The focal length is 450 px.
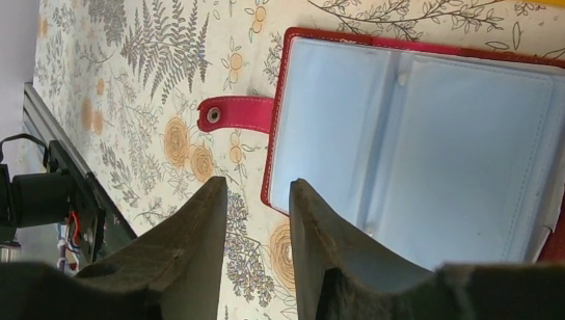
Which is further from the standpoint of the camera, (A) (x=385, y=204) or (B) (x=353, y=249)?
(A) (x=385, y=204)

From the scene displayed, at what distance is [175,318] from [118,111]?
411mm

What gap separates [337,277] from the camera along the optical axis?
0.068 meters

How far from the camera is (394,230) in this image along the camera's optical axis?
0.200 metres

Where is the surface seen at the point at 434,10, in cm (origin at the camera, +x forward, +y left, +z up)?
(18.7, -6.4, 6.3)

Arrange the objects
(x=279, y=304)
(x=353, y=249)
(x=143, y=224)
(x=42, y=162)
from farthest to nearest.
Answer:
(x=42, y=162), (x=143, y=224), (x=279, y=304), (x=353, y=249)

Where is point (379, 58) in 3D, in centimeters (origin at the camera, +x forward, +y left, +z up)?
(19.8, -4.2, 4.5)

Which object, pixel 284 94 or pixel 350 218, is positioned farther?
pixel 284 94

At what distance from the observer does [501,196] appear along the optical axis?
0.541ft

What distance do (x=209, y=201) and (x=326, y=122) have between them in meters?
0.115

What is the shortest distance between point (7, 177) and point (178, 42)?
0.959 ft

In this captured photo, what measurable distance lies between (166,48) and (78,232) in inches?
10.98

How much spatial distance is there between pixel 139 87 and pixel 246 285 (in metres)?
0.207

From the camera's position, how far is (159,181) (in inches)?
14.97

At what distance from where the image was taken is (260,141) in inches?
10.91

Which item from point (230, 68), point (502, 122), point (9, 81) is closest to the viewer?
point (502, 122)

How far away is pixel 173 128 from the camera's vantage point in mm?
357

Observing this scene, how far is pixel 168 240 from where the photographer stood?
89 mm

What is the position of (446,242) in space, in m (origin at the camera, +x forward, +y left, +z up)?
(0.183, -0.064, -0.032)

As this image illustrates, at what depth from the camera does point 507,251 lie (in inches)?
6.38

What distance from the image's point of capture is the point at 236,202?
0.300 meters

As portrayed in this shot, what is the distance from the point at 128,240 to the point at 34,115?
383mm

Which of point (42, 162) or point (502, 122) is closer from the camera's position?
point (502, 122)
